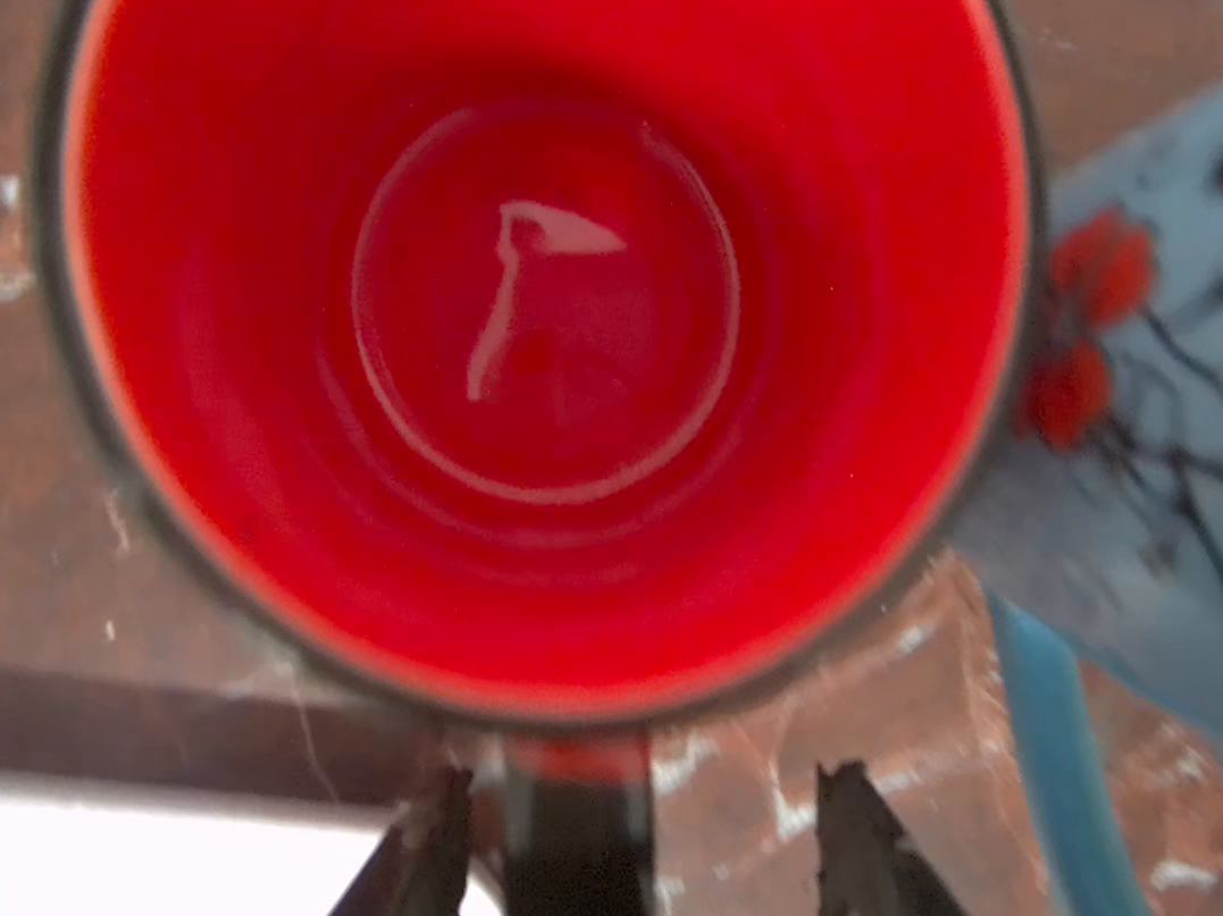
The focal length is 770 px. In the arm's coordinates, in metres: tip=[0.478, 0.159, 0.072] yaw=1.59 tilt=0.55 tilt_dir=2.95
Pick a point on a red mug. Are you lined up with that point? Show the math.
Red mug: at (539, 211)
Going straight down, the gripper lands at: (625, 805)
Error right in the image ≈ -0.010 m
Error up in the image ≈ 0.081 m
Image right, in the arm's axes = (cos(yaw), sin(yaw)) = (cos(1.59), sin(1.59)) = (-0.019, 1.000)
Image up, in the arm's axes = (-sin(yaw), cos(yaw)) = (-1.000, -0.019)
Move = error right × image right + error up × image up = -0.010 × (-0.019, 1.000) + 0.081 × (-1.000, -0.019) = (-0.081, -0.012) m
Target = tip + move = (0.478, 0.159) + (-0.081, -0.012) = (0.397, 0.147) m
Length of the move = √((-0.081)² + (-0.012)²) = 0.082 m
Lined up (within 0.02 m)? 0.082 ≥ 0.02, so no
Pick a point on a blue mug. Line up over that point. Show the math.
Blue mug: at (1200, 387)
Going straight down, the gripper lands at: (625, 805)
Error right in the image ≈ 0.045 m
Error up in the image ≈ 0.047 m
Image right, in the arm's axes = (cos(yaw), sin(yaw)) = (cos(1.59), sin(1.59)) = (-0.019, 1.000)
Image up, in the arm's axes = (-sin(yaw), cos(yaw)) = (-1.000, -0.019)
Move = error right × image right + error up × image up = 0.045 × (-0.019, 1.000) + 0.047 × (-1.000, -0.019) = (-0.048, 0.044) m
Target = tip + move = (0.478, 0.159) + (-0.048, 0.044) = (0.430, 0.203) m
Length of the move = √((-0.048)² + 0.044²) = 0.065 m
Already lined up (within 0.02 m)? 0.065 ≥ 0.02, so no
